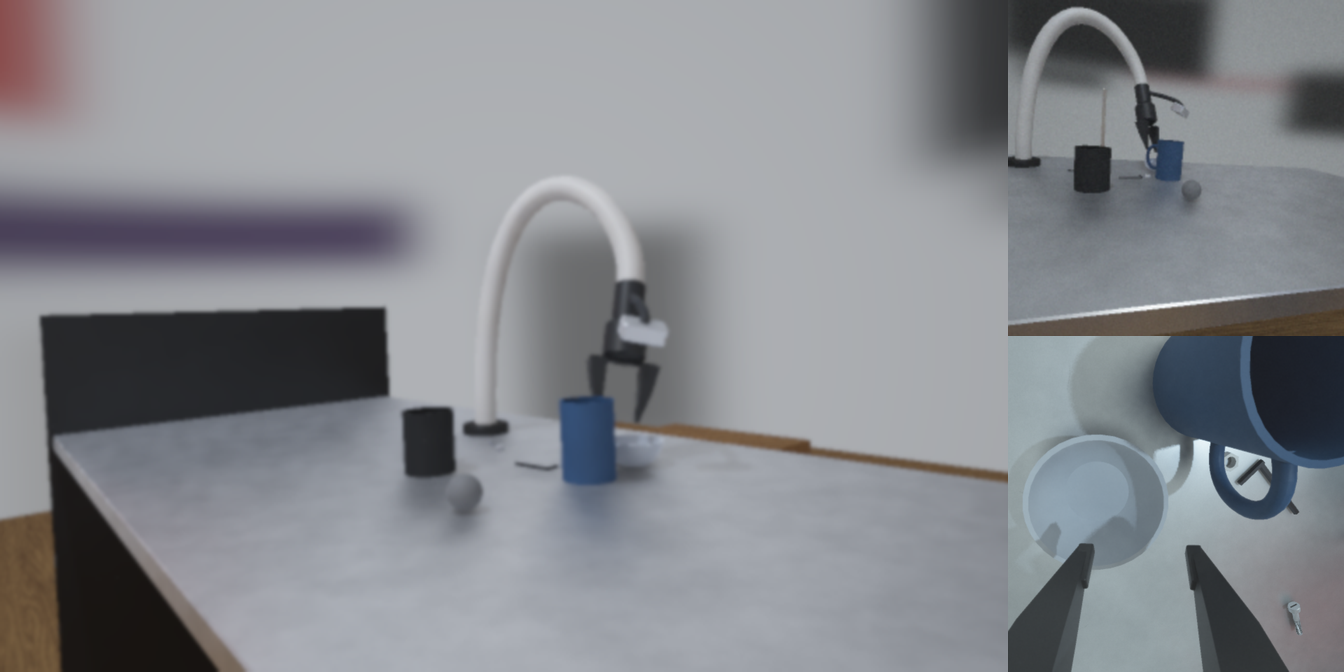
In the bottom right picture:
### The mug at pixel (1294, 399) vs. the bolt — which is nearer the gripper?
the mug

